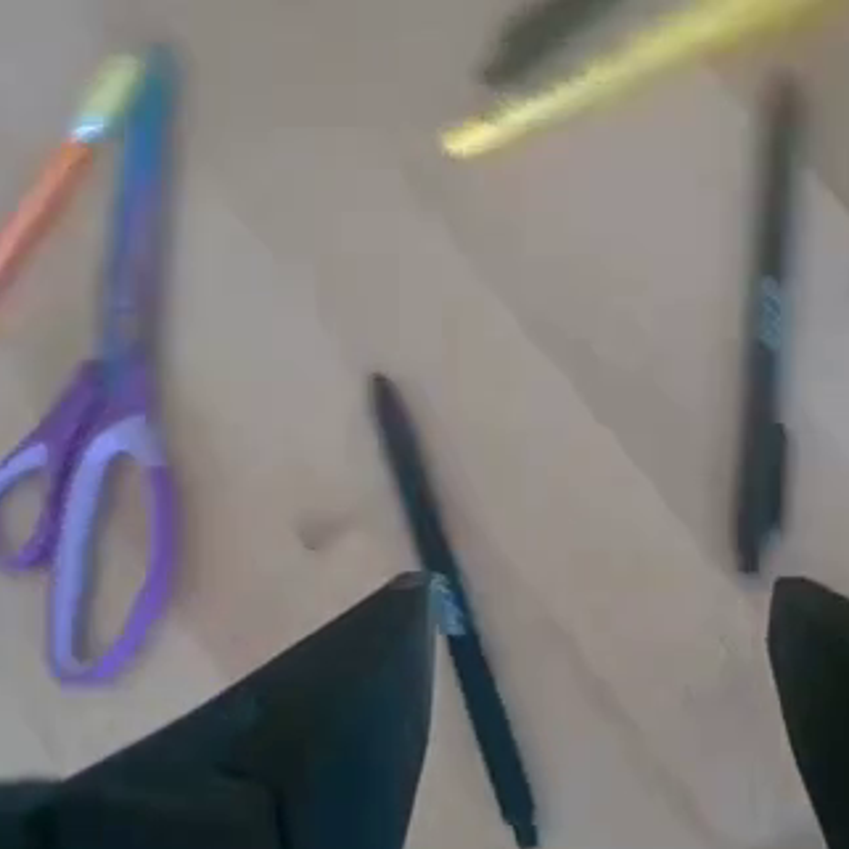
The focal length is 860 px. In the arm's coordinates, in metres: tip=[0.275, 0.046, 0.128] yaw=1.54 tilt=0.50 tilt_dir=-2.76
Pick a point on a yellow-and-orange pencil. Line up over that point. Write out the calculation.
Yellow-and-orange pencil: pixel (112, 91)
Spot straight below the gripper: (667, 584)
Error right in the picture ≈ -0.180 m
Error up in the picture ≈ 0.163 m
Picture right, in the arm's axes = (cos(yaw), sin(yaw)) = (cos(1.54), sin(1.54)) = (0.031, 1.000)
Picture up, in the arm's axes = (-sin(yaw), cos(yaw)) = (-1.000, 0.031)
Move = error right · picture right + error up · picture up = -0.180 · (0.031, 1.000) + 0.163 · (-1.000, 0.031) = (-0.169, -0.175) m
Goal = tip + move = (0.275, 0.046) + (-0.169, -0.175) = (0.106, -0.129) m
Distance to move = √((-0.169)² + (-0.175)²) = 0.243 m
Lined up before the move (within 0.02 m)? 0.243 ≥ 0.02, so no
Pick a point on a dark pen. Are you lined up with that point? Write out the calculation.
Dark pen: pixel (501, 752)
Spot straight below the gripper: (667, 584)
Error right in the picture ≈ -0.048 m
Error up in the picture ≈ -0.048 m
Picture right, in the arm's axes = (cos(yaw), sin(yaw)) = (cos(1.54), sin(1.54)) = (0.031, 1.000)
Picture up, in the arm's axes = (-sin(yaw), cos(yaw)) = (-1.000, 0.031)
Move = error right · picture right + error up · picture up = -0.048 · (0.031, 1.000) + (-0.048) · (-1.000, 0.031) = (0.047, -0.049) m
Goal = tip + move = (0.275, 0.046) + (0.047, -0.049) = (0.322, -0.003) m
Distance to move = √(0.047² + (-0.049)²) = 0.068 m
Lined up (within 0.02 m)? 0.068 ≥ 0.02, so no
